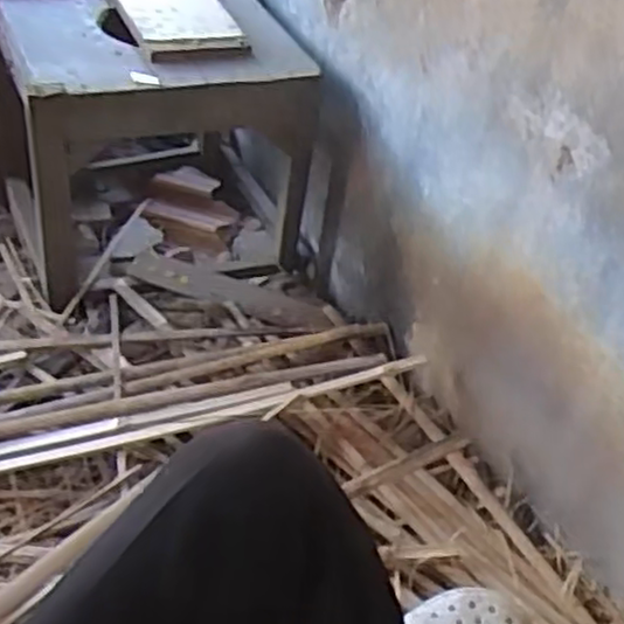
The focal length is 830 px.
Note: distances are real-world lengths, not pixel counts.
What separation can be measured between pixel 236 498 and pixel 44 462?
601mm

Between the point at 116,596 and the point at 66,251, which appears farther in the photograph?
the point at 66,251

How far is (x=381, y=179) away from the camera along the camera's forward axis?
127.0 cm

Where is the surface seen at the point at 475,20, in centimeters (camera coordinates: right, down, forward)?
(19.5, -34.8, 98.0)

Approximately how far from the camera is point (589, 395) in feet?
3.205

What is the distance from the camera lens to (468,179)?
1.061 meters

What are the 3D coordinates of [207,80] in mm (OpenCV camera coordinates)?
(-153, -341, 1219)

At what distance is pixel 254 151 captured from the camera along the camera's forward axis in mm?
1495

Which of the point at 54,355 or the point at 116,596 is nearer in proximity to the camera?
the point at 116,596

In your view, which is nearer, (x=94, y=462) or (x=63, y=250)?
(x=94, y=462)

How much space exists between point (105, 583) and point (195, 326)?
0.774m

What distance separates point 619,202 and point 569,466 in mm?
369

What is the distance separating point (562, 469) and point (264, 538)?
1.953 feet

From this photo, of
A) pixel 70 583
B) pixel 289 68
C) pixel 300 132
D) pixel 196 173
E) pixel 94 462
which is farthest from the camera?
pixel 196 173

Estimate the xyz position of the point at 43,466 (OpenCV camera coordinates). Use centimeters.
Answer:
(-35.2, 20.3, 110.7)

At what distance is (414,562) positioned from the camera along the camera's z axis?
1.027 m

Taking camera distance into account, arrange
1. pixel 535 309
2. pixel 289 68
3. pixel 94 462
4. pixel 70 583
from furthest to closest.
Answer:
pixel 289 68
pixel 94 462
pixel 535 309
pixel 70 583

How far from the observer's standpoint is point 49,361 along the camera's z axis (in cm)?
123.0

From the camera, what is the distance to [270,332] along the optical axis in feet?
4.327

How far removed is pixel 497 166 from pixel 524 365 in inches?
10.36

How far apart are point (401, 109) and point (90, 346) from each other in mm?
576

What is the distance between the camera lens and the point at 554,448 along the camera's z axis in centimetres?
106.4

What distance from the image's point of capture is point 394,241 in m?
1.280
